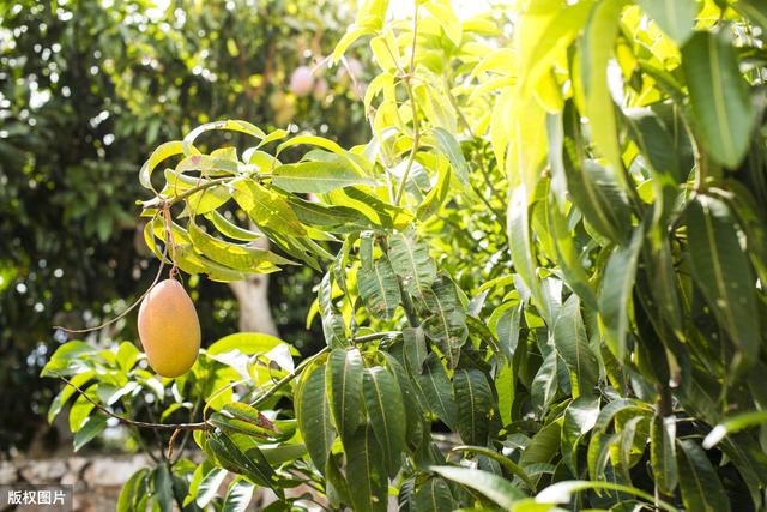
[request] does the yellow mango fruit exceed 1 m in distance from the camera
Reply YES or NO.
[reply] YES
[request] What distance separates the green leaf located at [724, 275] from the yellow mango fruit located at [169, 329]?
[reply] about 0.66 m
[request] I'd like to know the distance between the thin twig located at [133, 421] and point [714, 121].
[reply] about 0.75 m
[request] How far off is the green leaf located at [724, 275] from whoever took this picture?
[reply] about 1.05 m
